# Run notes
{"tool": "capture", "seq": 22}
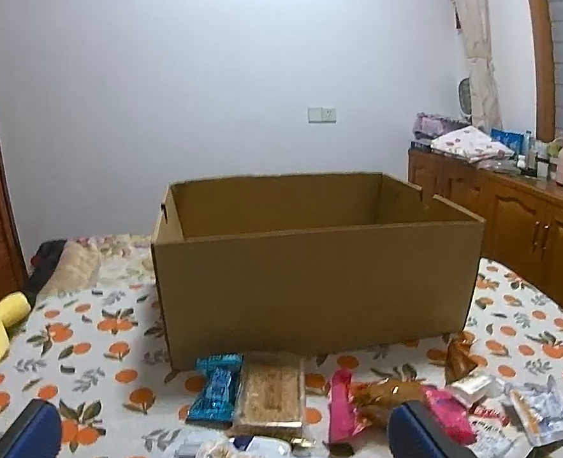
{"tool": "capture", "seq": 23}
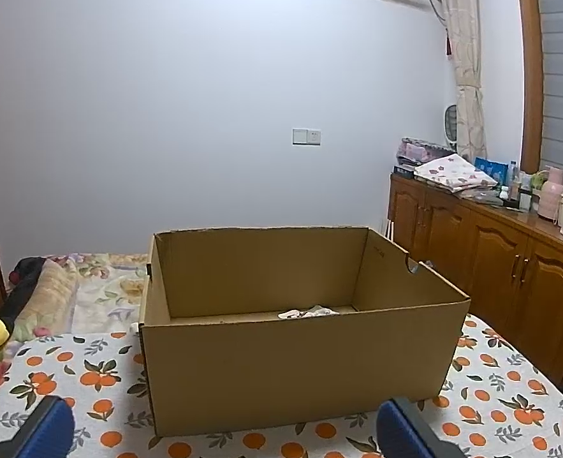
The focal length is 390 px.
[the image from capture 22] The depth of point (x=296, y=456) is 0.24 m.
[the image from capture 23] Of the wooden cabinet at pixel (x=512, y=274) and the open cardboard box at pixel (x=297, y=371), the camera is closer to the open cardboard box.
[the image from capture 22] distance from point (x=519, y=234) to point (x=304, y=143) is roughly 1.29 m
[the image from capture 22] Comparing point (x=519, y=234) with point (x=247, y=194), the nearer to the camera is point (x=247, y=194).
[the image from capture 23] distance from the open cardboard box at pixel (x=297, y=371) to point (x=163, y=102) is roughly 1.98 m
